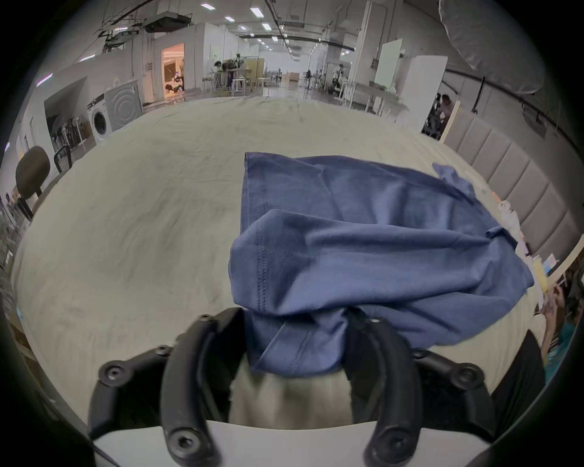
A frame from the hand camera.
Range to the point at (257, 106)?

~47.4cm

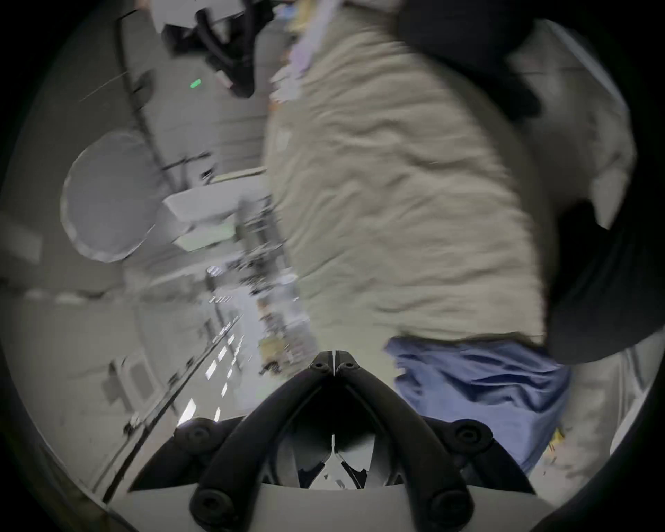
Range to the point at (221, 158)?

~98.9cm

